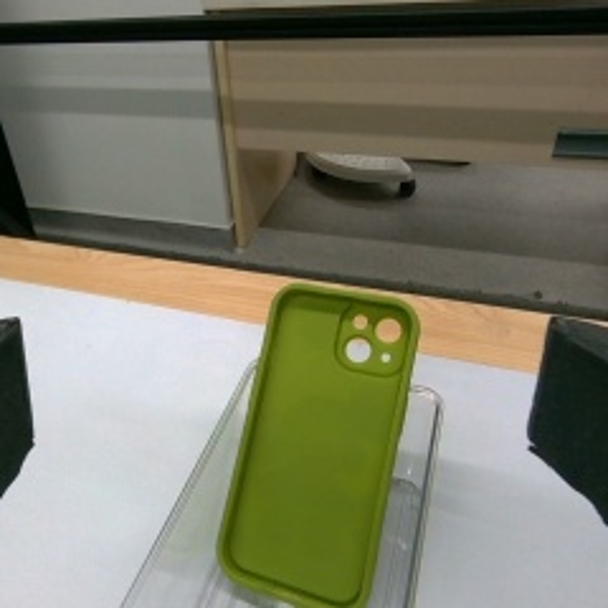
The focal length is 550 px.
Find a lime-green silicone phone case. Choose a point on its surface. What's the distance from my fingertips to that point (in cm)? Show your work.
Where the fingertips would meet: at (275, 335), depth ≈ 11.2 cm
Lime-green silicone phone case: at (310, 487), depth ≈ 27.0 cm
Ahead = object depth - fingertip depth = 27.0 - 11.2 = 15.8 cm
Right of the fingertips ≈ 3.0 cm
Down from the fingertips ≈ 8.4 cm
Distance = √(ahead² + right² + down²) = √(15.8² + 3.0² + 8.4²) = 18.1 cm
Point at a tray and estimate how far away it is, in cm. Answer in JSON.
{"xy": [183, 578], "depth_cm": 25.4}
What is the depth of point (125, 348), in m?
0.431
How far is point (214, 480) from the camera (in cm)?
27.0
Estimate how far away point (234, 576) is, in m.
0.266
